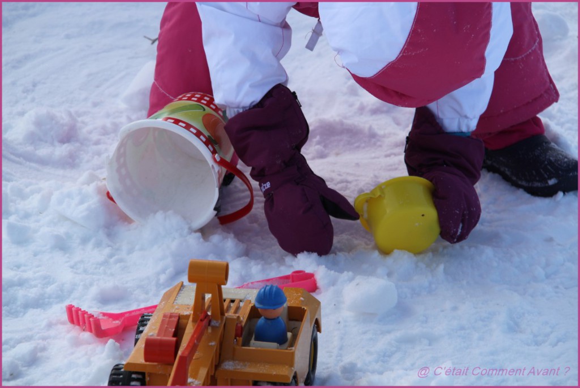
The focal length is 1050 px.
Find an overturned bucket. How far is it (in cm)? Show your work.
Location: (175, 163)
Edges: (109, 197), (226, 136)
Apparent span = sqrt((226 - 109)**2 + (197 - 136)**2) = 132 px
True span ~ 18.7 cm
Distance from the camera = focal length * true span / apparent span = 1050 * 18.7 / 132 = 148.8 cm
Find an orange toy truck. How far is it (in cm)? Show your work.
Location: (220, 336)
Edges: (136, 341), (319, 331)
Apparent span = sqrt((319 - 136)**2 + (341 - 331)**2) = 183 px
True span ~ 17.9 cm
Distance from the camera = focal length * true span / apparent span = 1050 * 17.9 / 183 = 102.7 cm
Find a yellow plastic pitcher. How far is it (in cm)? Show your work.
Location: (400, 214)
Edges: (356, 197), (439, 229)
Apparent span = sqrt((439 - 356)**2 + (229 - 197)**2) = 89 px
True span ~ 11.6 cm
Distance from the camera = focal length * true span / apparent span = 1050 * 11.6 / 89 = 136.9 cm
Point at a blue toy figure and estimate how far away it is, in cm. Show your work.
Location: (271, 315)
Edges: (269, 284), (271, 341)
Apparent span = sqrt((271 - 269)**2 + (341 - 284)**2) = 57 px
True span ~ 5.8 cm
Distance from the camera = focal length * true span / apparent span = 1050 * 5.8 / 57 = 106.8 cm
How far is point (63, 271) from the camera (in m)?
1.322
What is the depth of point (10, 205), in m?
1.442
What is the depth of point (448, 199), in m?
1.363
